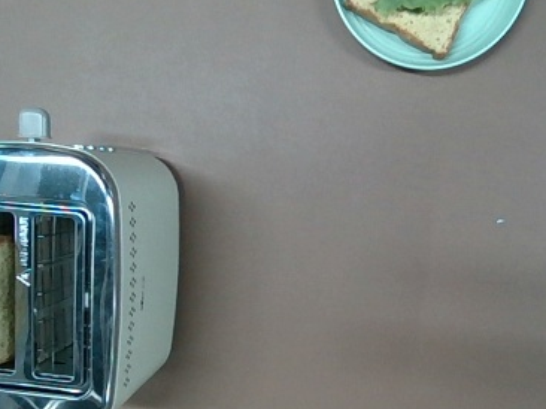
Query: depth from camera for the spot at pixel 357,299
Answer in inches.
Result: 24.7 in
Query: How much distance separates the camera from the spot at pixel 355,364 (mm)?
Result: 632 mm
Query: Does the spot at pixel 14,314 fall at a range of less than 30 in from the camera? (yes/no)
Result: yes
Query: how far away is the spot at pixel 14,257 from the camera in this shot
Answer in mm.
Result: 507 mm
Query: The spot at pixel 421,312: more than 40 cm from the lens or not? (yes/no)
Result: yes
